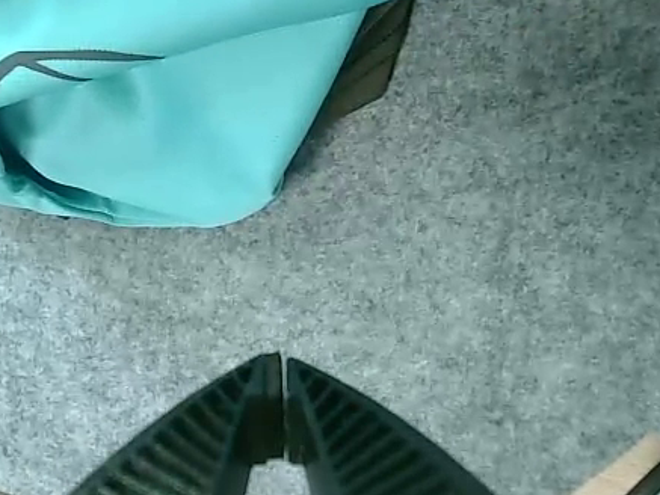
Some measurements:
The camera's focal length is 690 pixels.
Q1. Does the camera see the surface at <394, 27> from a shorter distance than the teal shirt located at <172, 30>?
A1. No.

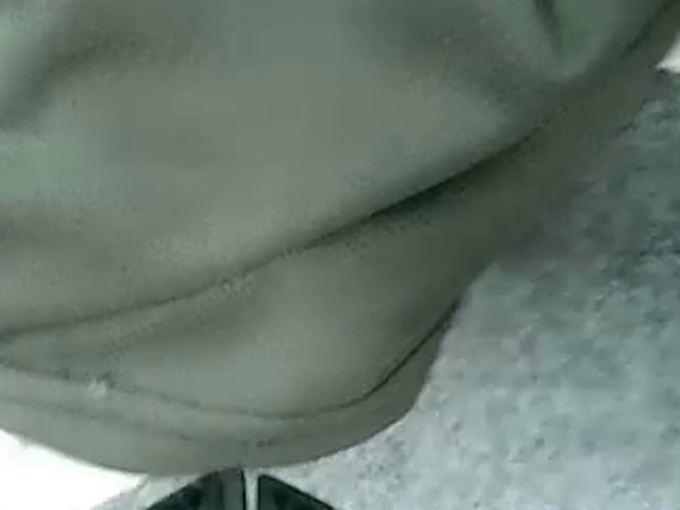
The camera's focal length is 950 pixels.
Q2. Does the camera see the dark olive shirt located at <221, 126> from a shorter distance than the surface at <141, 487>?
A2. Yes.

